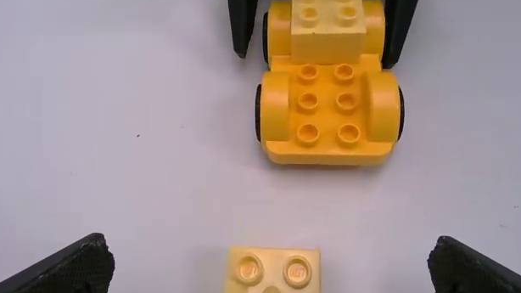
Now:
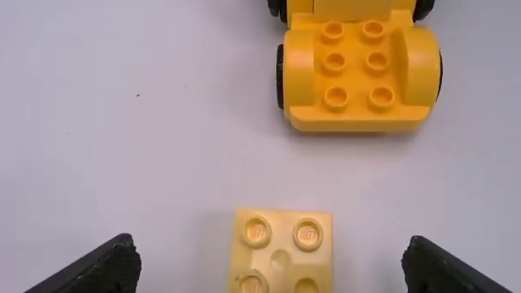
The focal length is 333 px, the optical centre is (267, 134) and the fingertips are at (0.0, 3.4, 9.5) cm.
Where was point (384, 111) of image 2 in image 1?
[352, 147]
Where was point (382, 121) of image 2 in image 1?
[349, 155]
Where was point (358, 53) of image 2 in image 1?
[329, 94]
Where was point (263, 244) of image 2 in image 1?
[255, 281]
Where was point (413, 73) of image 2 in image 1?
[377, 112]
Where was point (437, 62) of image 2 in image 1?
[398, 103]
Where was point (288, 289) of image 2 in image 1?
out of view
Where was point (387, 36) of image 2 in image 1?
[356, 79]
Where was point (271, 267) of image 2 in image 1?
out of view
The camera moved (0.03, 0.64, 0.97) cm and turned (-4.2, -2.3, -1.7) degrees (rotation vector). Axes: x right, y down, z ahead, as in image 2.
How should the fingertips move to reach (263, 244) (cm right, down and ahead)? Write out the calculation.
Same point in image 1: (255, 281)
Lens distortion: small
With the camera's turn undone = (255, 281) rotated by (4.2, 2.3, 1.7) degrees = (265, 252)
Disparity in y = 252 - 244 = 8 px, too small to triangulate
Depth by eye ≈ 10.1 cm
Right of the camera = (x - centre x) * depth / focal length = (263 - 267) * 10.1 / 333 = -0.1 cm
Down from the camera = (y - centre y) * depth / focal length = (244 - 134) * 10.1 / 333 = 3.3 cm
Offset = (right, down, depth) - fingertips = (-0.1, 3.3, 10.1) - (0.0, 3.4, 9.5) = (-0.1, -0.1, 0.6) cm
Between the fingers? maybe
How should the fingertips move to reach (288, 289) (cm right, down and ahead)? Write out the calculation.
Same point in image 1: out of view, so can't triangulate
Depth by eye ≈ 9.7 cm
Right of the camera = (x - centre x) * depth / focal length = (288 - 267) * 9.7 / 333 = 0.6 cm
Down from the camera = (y - centre y) * depth / focal length = (289 - 134) * 9.7 / 333 = 4.5 cm
Offset = (right, down, depth) - fingertips = (0.6, 4.5, 9.7) - (0.0, 3.4, 9.5) = (0.6, 1.1, 0.2) cm
Between the fingers? maybe
